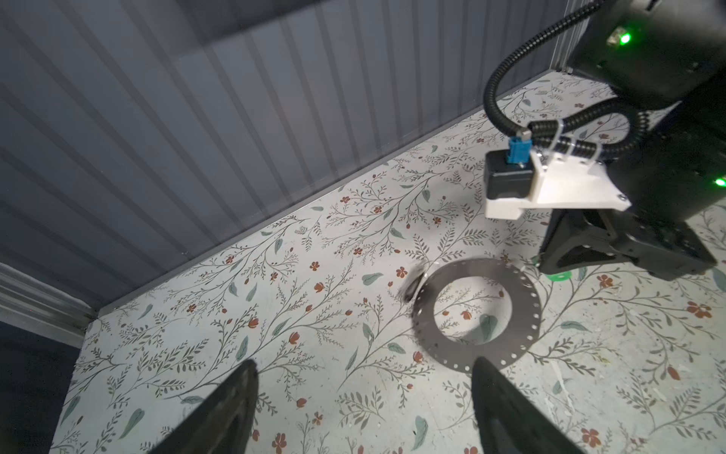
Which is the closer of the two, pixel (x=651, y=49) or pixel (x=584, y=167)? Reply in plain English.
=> In this photo, of pixel (x=651, y=49) and pixel (x=584, y=167), the one closer to the camera is pixel (x=651, y=49).
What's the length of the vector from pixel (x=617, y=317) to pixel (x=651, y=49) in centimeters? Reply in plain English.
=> The Euclidean distance from pixel (x=617, y=317) to pixel (x=651, y=49) measures 26 cm.
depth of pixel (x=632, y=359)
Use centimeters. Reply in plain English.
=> Seen from the camera, pixel (x=632, y=359) lies at a depth of 25 cm.
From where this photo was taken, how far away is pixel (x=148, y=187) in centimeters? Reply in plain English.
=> Measured from the camera, pixel (x=148, y=187) is 42 cm away.
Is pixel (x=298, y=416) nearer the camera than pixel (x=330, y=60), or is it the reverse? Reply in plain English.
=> Checking pixel (x=298, y=416) against pixel (x=330, y=60), the one with less depth is pixel (x=298, y=416).
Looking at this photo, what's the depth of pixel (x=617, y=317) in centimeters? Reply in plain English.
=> Judging by eye, pixel (x=617, y=317) is 28 cm from the camera.
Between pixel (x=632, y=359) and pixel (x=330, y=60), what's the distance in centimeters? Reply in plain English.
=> Measured point to point, pixel (x=632, y=359) and pixel (x=330, y=60) are 54 cm apart.
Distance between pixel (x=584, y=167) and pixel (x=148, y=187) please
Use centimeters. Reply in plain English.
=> Between pixel (x=584, y=167) and pixel (x=148, y=187), the distance is 57 cm.
